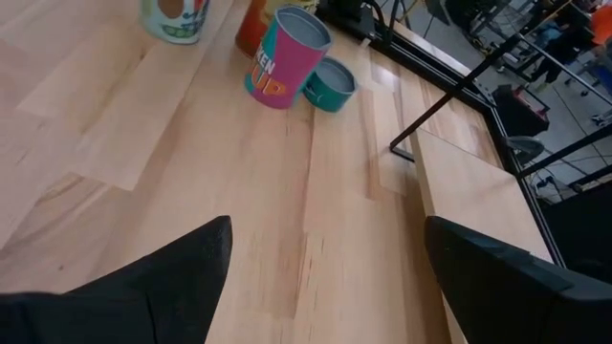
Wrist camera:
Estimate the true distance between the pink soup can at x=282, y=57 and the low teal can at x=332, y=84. roughly 4 inches
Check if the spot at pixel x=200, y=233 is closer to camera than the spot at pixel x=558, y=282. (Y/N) N
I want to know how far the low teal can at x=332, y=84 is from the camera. roughly 15 inches
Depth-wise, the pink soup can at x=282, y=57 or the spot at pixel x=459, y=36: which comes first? the pink soup can at x=282, y=57
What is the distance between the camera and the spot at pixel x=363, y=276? roughly 11 inches
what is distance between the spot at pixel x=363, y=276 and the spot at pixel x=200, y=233 roughly 9 inches
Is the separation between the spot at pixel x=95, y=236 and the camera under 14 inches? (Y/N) Y
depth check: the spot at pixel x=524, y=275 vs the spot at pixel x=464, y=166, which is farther the spot at pixel x=464, y=166
